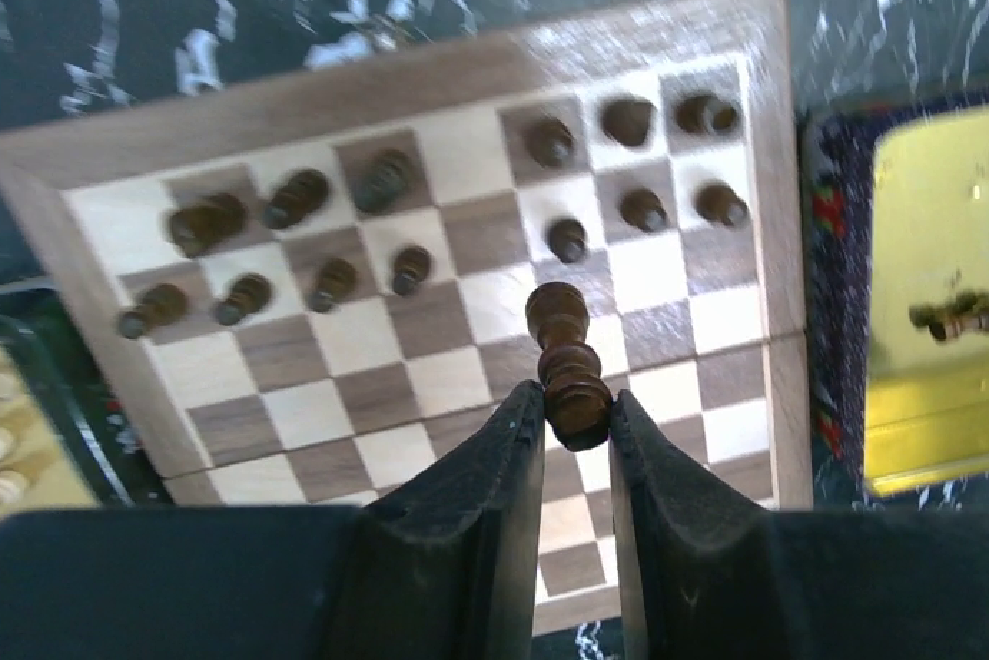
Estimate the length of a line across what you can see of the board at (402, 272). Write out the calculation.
Real size ≈ 28.9 cm
Edge pixels: (66, 299), (799, 242)
Size in pixels = √((799 - 66)² + (299 - 242)²) = 735 px
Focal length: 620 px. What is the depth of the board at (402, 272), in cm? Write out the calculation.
Depth = focal length · real size / size in pixels = 620 · 28.9 / 735 = 24.4 cm
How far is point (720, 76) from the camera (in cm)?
23.2
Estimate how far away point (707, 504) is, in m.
0.077
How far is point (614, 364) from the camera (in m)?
0.271
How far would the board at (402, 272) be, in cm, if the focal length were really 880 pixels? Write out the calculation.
Depth = focal length · real size / size in pixels = 880 · 28.9 / 735 = 34.6 cm
